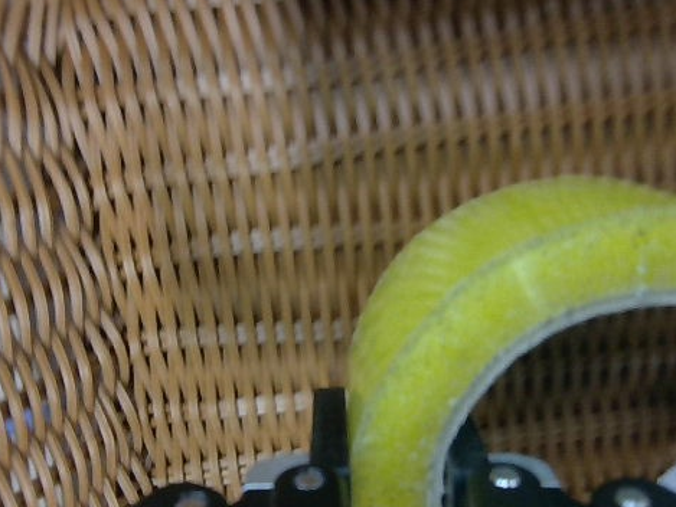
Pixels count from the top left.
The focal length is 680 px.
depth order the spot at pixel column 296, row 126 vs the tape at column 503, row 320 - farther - The spot at pixel column 296, row 126.
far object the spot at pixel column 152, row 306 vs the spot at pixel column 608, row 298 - The spot at pixel column 152, row 306.
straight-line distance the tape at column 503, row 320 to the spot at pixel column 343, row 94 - 8cm.
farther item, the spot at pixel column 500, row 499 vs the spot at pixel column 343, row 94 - The spot at pixel column 343, row 94.
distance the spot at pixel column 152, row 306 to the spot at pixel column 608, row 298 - 12cm.
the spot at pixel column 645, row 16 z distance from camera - 17cm.
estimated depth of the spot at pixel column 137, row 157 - 17cm.
